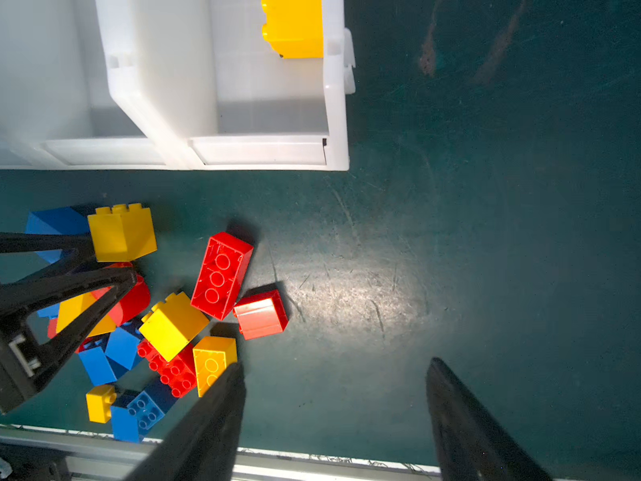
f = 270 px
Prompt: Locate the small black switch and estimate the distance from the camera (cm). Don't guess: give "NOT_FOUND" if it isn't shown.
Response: NOT_FOUND

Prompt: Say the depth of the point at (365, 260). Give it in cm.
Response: Its depth is about 22.8 cm.

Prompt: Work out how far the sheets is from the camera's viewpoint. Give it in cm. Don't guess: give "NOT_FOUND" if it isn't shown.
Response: NOT_FOUND

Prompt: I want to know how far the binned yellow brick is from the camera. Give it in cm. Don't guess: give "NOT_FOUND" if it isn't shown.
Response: Its depth is about 16.4 cm.

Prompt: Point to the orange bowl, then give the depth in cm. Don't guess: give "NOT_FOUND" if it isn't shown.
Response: NOT_FOUND

